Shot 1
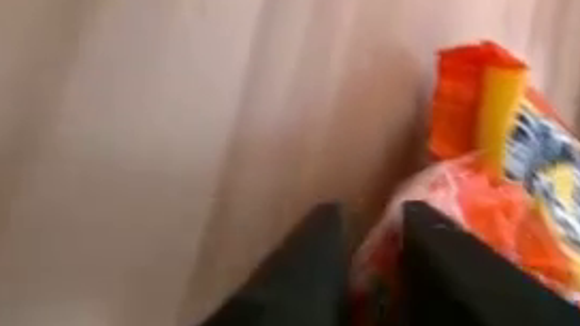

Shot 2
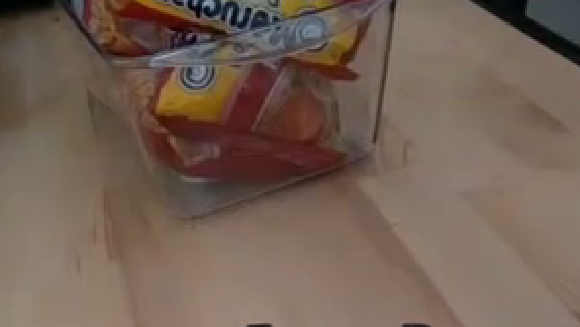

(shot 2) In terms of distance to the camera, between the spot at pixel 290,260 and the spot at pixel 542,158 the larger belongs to the spot at pixel 542,158.
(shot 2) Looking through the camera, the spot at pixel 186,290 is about 0.32 meters away.
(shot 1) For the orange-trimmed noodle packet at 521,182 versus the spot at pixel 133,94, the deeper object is the orange-trimmed noodle packet at 521,182.
